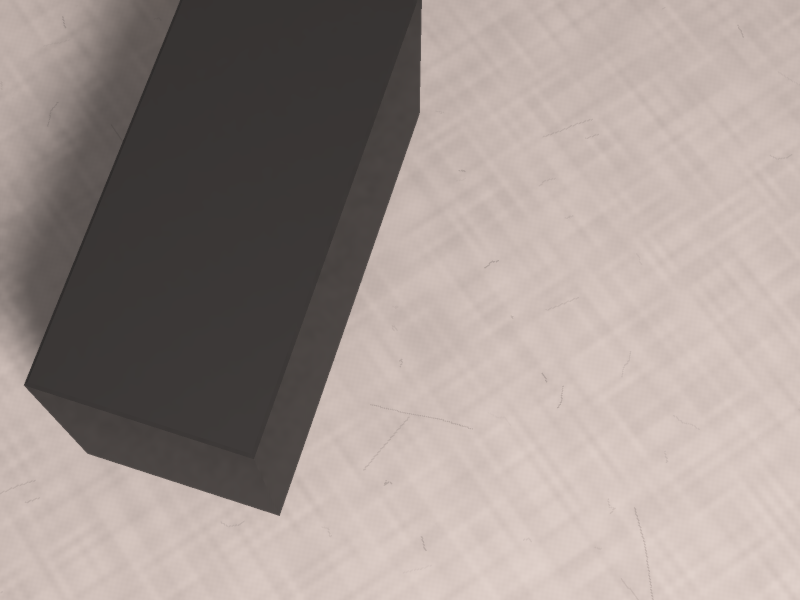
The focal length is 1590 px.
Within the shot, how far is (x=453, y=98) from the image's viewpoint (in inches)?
17.22

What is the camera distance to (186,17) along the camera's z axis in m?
0.364

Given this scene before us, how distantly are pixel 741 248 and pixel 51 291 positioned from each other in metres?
0.184

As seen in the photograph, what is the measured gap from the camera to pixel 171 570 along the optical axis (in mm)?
399

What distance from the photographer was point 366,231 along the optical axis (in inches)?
15.77

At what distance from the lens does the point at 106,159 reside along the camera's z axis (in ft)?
1.419

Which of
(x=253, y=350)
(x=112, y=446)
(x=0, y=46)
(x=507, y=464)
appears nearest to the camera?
(x=253, y=350)

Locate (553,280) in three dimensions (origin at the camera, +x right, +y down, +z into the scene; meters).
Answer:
(0.041, -0.005, 0.422)

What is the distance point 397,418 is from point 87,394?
0.099 metres

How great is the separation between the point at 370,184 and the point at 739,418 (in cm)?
11.5

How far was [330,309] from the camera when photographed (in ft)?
1.245

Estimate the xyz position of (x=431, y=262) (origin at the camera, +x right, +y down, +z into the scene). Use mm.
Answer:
(8, -10, 423)

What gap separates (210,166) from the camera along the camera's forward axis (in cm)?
35.3

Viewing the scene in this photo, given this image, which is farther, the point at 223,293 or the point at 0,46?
the point at 0,46

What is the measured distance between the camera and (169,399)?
1.107 ft

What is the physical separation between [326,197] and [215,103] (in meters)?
0.034

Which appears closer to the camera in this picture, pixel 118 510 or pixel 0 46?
pixel 118 510
